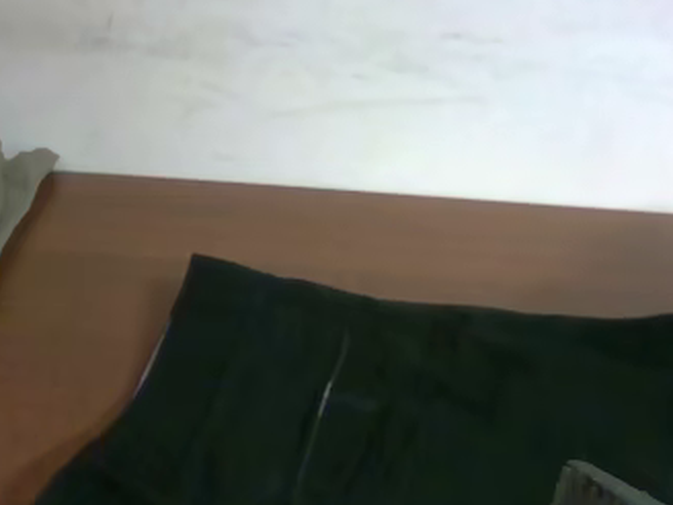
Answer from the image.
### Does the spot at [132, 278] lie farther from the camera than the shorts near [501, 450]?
Yes.

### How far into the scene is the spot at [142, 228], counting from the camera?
524 mm.

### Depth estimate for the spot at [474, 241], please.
572 mm.

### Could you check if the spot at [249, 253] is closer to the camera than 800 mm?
Yes.

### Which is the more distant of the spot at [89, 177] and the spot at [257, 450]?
The spot at [89, 177].

